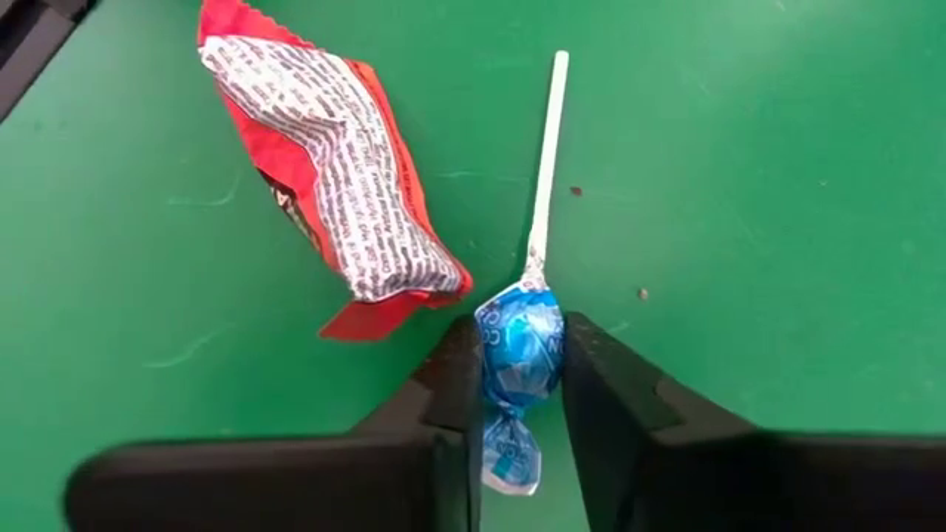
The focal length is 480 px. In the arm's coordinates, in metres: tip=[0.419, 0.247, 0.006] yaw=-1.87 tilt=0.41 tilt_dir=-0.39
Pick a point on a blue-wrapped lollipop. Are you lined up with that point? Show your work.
Blue-wrapped lollipop: pixel (518, 343)
Spot straight below the gripper: (517, 346)
Error right in the image ≈ -0.002 m
Error up in the image ≈ 0.002 m
Image right, in the arm's axes = (cos(yaw), sin(yaw)) = (cos(-1.87), sin(-1.87)) = (-0.295, -0.956)
Image up, in the arm's axes = (-sin(yaw), cos(yaw)) = (0.956, -0.295)
Move = error right × image right + error up × image up = -0.002 × (-0.295, -0.956) + 0.002 × (0.956, -0.295) = (0.003, 0.001) m
Goal = tip + move = (0.419, 0.247) + (0.003, 0.001) = (0.422, 0.248) m
Distance to move = √(0.003² + 0.001²) = 0.003 m
Lined up (within 0.02 m)? 0.003 < 0.02, so yes
